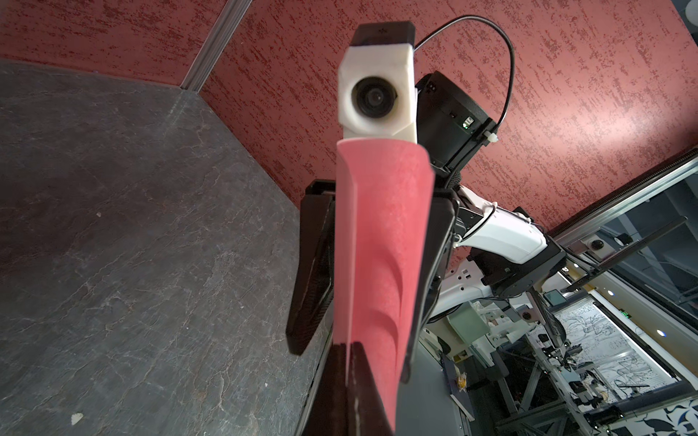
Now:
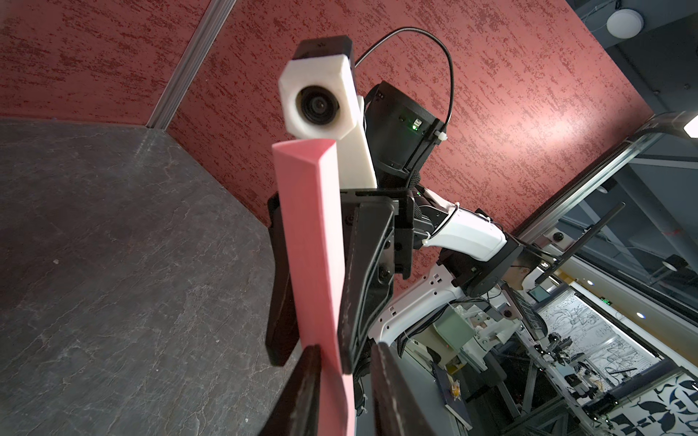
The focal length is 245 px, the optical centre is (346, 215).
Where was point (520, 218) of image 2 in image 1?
[557, 220]
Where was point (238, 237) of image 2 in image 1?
[263, 207]
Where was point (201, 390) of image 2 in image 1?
[226, 351]
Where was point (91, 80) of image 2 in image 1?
[131, 34]
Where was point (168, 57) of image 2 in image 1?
[205, 15]
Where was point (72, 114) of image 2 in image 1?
[113, 69]
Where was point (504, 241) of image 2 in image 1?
[544, 245]
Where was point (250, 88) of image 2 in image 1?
[286, 55]
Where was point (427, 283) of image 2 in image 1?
[454, 278]
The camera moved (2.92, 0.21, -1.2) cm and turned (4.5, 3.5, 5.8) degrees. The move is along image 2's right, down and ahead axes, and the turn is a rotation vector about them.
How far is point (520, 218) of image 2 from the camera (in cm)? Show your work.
Same point in image 1: (557, 220)
Lens distortion: small
With the camera's turn undone = (557, 220) rotated by (-4.5, -3.5, -5.8) degrees = (533, 219)
Parallax in x = 533 - 520 = 13 px
Pixels from centre = 533 - 346 = 187 px
Depth = (focal length * move right - pixels from centre * move ahead) / parallax = (245 * 2.92 - 187 * (-1.2)) / 13 = (715.4 - (-224.4)) / 13 = 939.8 / 13 = 72.3 cm
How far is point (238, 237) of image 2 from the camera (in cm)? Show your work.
Same point in image 1: (263, 207)
Lens distortion: small
With the camera's turn undone = (263, 207) rotated by (-4.5, -3.5, -5.8) degrees = (246, 236)
Parallax in x = 246 - 238 = 8 px, too small to triangulate
Estimated depth: about 65.8 cm
